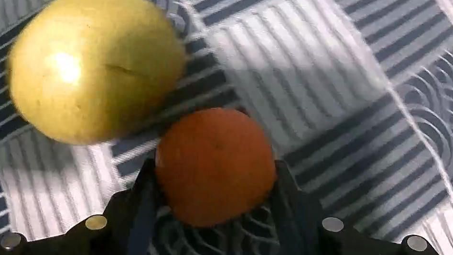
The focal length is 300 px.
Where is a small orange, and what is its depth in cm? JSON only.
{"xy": [214, 161], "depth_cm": 9.1}
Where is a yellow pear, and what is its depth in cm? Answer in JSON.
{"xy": [102, 55], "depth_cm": 9.6}
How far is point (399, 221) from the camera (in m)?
0.11
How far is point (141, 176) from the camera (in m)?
0.10
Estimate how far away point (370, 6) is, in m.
0.15
